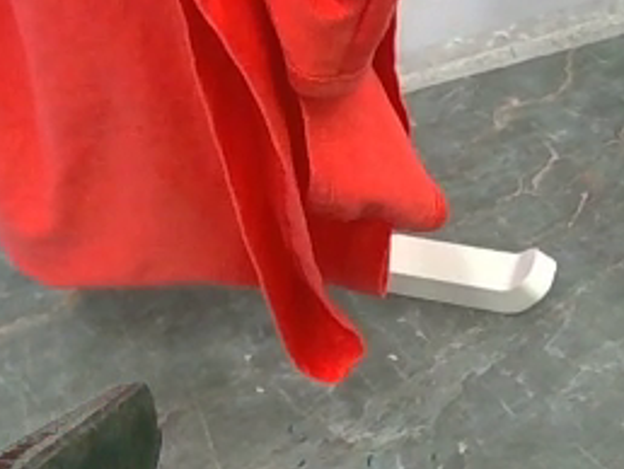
**At what distance from the camera does the spot at pixel (426, 206) appear in millimetres?**
Around 370 mm.

**Any idea how far the spot at pixel (426, 206) is from the spot at pixel (139, 109) in millimetres?**
Around 121 mm.

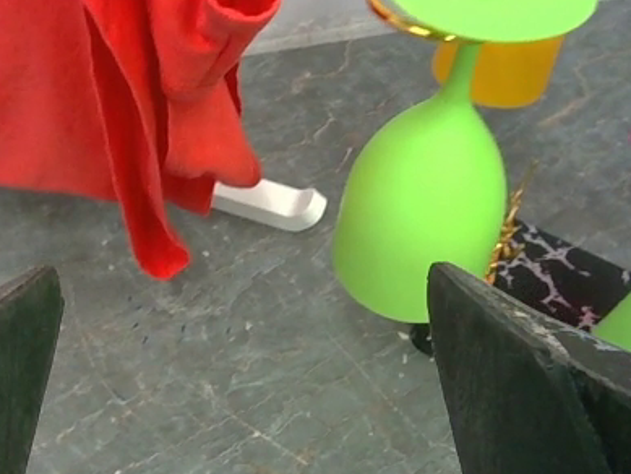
**At what distance from the camera does the spot at pixel (248, 336) appear in millimetres?**
Around 451 mm.

**Any idea how far the spot at pixel (124, 130) is from the spot at pixel (289, 122) in millimetres?**
Around 310 mm.

